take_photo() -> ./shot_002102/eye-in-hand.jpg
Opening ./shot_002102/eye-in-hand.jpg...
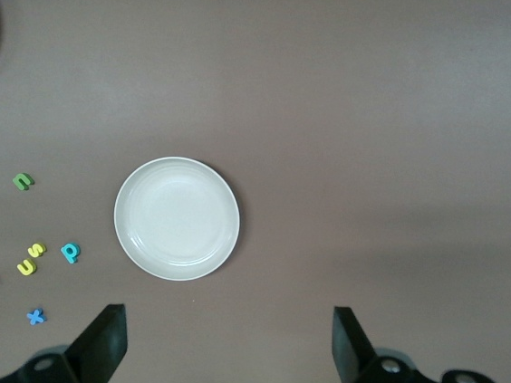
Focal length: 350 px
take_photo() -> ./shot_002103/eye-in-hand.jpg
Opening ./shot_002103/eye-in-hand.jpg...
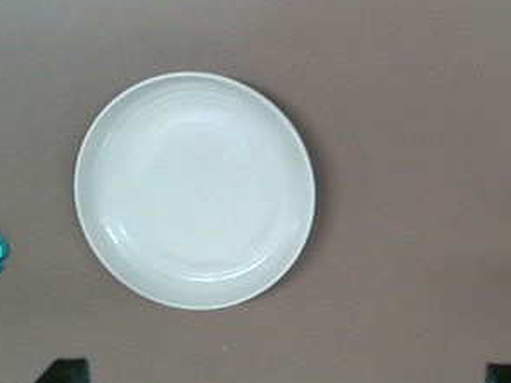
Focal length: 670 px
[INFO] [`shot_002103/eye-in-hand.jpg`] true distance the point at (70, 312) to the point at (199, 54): 26 cm.
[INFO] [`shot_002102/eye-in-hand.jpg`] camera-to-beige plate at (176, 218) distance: 57 cm.
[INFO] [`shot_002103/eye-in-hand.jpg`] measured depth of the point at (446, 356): 58 cm.
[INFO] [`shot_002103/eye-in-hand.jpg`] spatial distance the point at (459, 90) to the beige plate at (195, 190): 24 cm.
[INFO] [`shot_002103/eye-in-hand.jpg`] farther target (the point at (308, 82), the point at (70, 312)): The point at (70, 312).
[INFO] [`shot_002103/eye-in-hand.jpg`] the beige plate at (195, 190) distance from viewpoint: 58 cm.
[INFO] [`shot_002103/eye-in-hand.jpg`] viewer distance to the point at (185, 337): 61 cm.
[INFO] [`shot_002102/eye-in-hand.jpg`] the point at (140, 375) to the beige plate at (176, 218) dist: 30 cm.
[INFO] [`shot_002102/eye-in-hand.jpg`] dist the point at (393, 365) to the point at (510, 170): 56 cm.
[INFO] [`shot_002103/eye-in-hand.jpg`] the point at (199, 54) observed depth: 55 cm.
